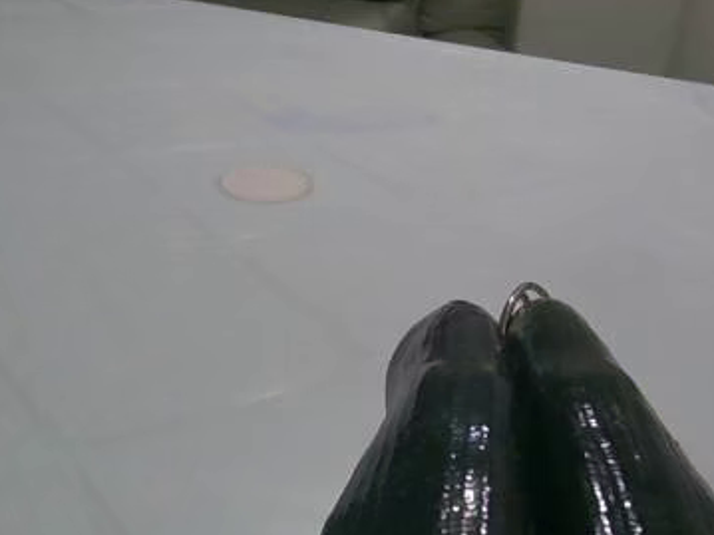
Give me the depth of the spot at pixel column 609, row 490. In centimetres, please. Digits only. 6.3
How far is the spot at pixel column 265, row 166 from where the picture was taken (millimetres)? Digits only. 456
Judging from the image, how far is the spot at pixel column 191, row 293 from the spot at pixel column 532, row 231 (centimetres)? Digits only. 17.3
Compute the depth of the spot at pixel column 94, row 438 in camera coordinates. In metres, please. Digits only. 0.255
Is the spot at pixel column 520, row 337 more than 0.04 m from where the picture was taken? yes
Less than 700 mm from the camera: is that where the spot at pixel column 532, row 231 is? yes
